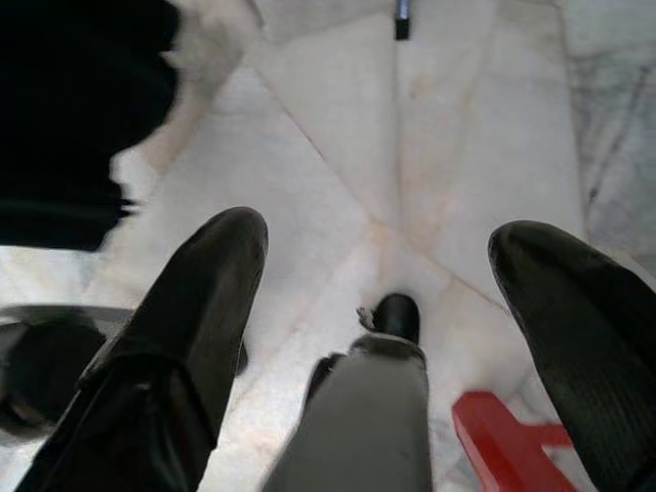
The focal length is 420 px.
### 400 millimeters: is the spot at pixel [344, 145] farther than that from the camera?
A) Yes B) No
A)

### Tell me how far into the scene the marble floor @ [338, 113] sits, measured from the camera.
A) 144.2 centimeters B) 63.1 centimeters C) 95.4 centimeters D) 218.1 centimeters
B)

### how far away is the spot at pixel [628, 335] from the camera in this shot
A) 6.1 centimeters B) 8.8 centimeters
A)

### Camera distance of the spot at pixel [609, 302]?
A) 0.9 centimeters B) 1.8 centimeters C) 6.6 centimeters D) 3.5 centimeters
C)

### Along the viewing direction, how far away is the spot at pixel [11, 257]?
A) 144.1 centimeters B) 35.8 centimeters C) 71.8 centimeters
C)

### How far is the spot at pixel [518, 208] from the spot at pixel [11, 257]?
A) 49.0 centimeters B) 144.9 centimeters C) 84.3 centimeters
C)

